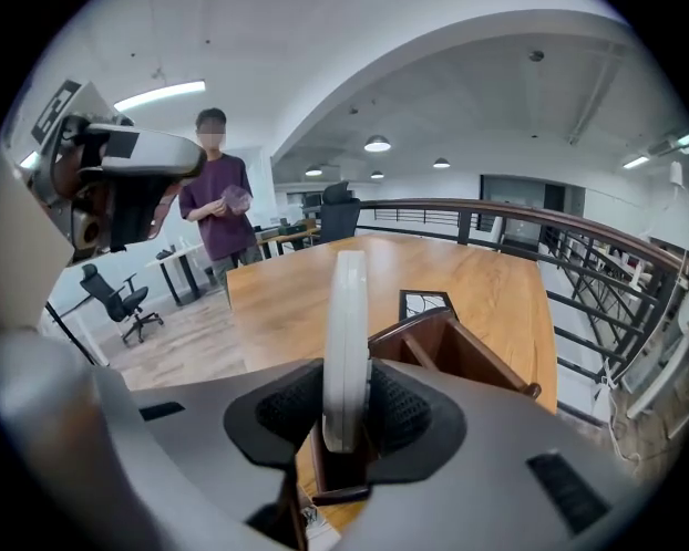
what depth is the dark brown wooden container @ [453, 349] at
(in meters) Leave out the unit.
0.130
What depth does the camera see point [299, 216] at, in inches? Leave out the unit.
84.3
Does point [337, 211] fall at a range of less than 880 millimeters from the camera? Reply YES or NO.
NO
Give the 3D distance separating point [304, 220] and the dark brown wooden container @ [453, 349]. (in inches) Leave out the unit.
74.4
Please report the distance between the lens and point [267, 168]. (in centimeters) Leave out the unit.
289.2
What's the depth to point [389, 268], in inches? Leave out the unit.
22.5
